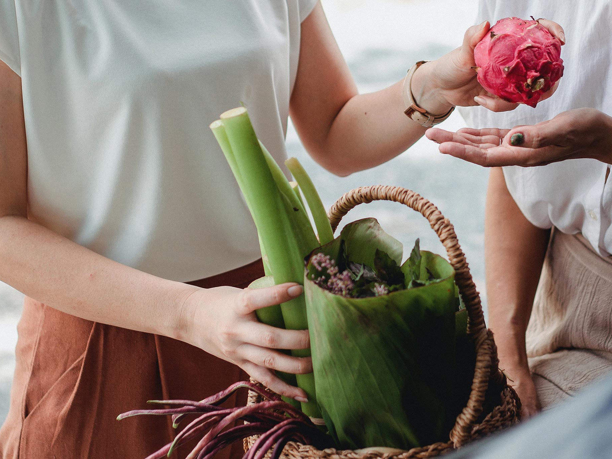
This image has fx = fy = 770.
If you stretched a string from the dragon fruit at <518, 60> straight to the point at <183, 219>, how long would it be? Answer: ~0.431 m
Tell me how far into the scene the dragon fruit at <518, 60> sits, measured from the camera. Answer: Looks like 0.818 m.
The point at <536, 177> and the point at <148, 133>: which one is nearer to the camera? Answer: Pretty sure it's the point at <148, 133>.
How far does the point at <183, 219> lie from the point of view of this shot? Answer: The camera is 0.921 m from the point at <183, 219>.
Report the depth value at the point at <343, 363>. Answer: The point at <343, 363> sits about 0.680 m away.
